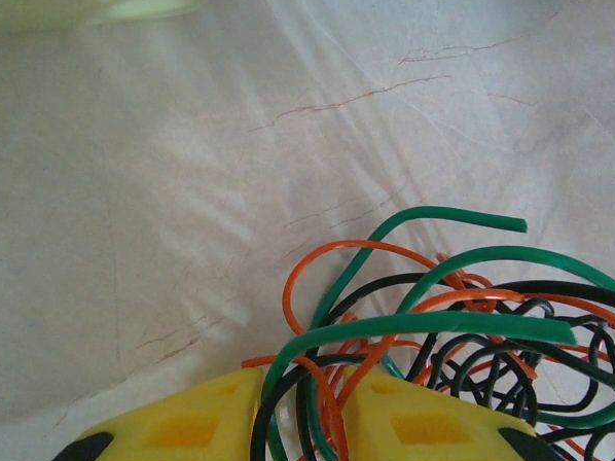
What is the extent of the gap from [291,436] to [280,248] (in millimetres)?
50

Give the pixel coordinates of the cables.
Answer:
(472,328)

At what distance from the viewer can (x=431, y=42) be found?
0.13m

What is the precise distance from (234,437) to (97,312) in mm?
41

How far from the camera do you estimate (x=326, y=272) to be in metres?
0.11

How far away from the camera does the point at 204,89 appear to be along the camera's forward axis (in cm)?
9.2

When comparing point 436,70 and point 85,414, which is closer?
point 85,414

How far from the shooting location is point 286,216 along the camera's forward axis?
10.4cm

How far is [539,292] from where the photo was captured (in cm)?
8.0

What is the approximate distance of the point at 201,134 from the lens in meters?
0.09

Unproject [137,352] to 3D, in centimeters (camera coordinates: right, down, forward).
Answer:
(-3.7, 2.7, 8.7)

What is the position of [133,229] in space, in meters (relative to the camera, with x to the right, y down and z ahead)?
(-0.037, 0.000, 0.086)

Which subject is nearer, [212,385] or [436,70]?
[212,385]

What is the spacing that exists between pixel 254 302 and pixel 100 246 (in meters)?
0.04

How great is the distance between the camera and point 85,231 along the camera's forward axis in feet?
0.27

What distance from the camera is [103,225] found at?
0.08 metres

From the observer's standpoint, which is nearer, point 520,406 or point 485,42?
point 520,406

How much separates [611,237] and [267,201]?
17.5cm
